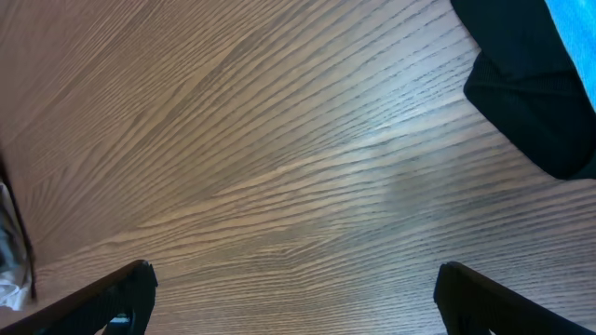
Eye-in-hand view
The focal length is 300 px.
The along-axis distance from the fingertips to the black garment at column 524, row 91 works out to 11 centimetres.
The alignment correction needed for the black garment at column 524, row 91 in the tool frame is 14 centimetres right and 4 centimetres up.
